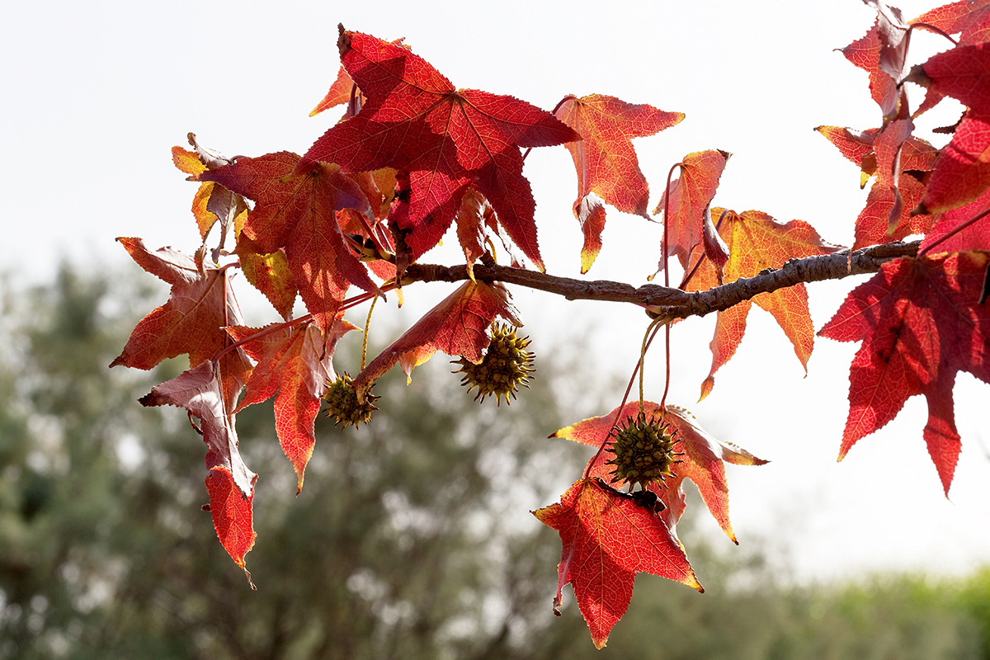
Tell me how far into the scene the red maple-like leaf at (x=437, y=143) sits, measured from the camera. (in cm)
36.1 centimetres, roughly.

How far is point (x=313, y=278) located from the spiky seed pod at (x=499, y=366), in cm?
Around 9.5 centimetres.

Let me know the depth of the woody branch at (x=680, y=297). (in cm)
It's about 36.7 centimetres away.

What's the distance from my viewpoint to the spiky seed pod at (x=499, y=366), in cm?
Depth: 42.4 centimetres.

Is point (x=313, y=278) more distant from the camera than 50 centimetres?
No

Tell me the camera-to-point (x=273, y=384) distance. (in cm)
About 42.4 centimetres.

